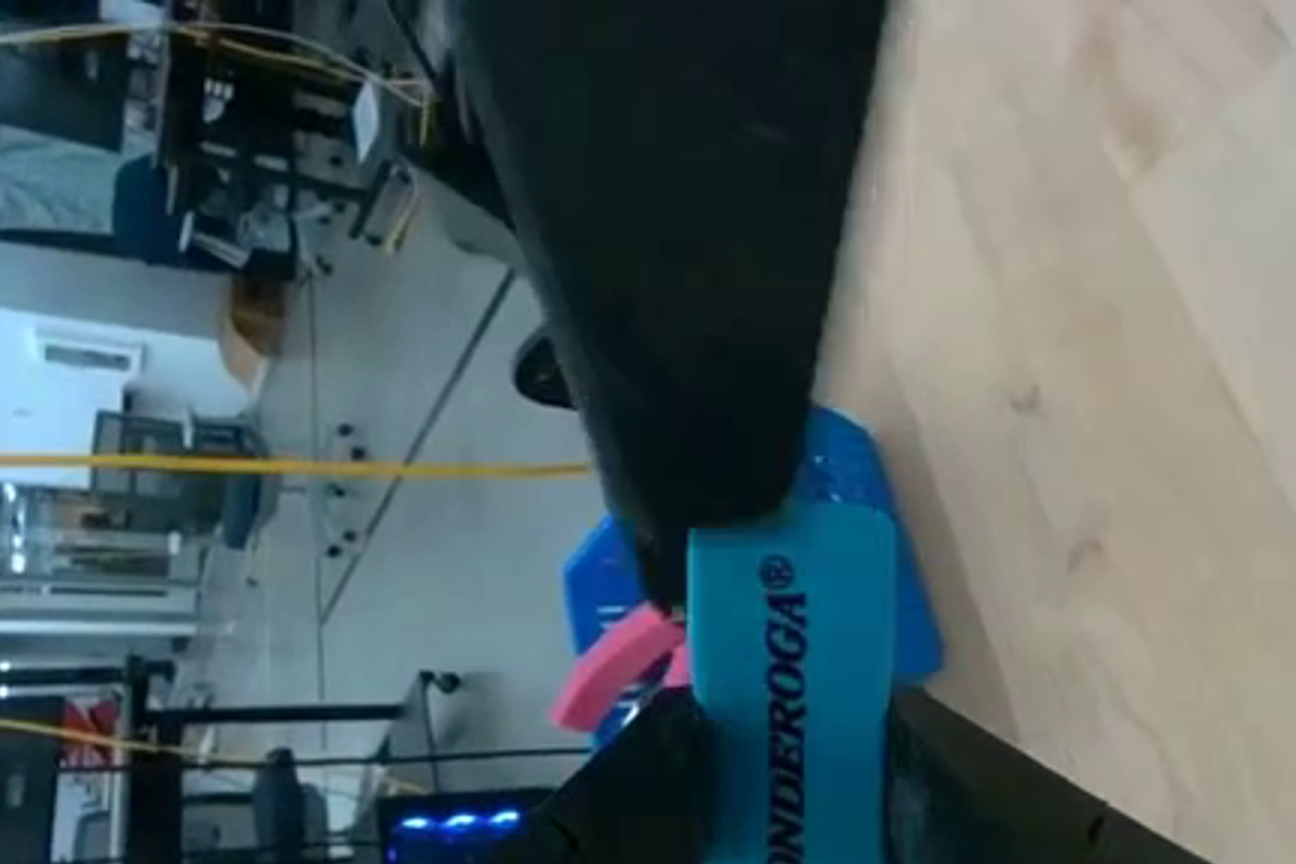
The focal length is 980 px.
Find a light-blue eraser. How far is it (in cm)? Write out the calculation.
Location: (793, 748)
Endpoints: (712, 754), (883, 756)
Span in the image = sqrt((883 - 712)^2 + (756 - 754)^2) = 171 px
True span ≈ 1.7 cm
Distance = focal length * true span / span in the image = 980 * 1.7 / 171 = 9.7 cm
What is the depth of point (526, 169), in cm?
6.4
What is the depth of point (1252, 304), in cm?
22.7
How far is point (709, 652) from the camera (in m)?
0.097
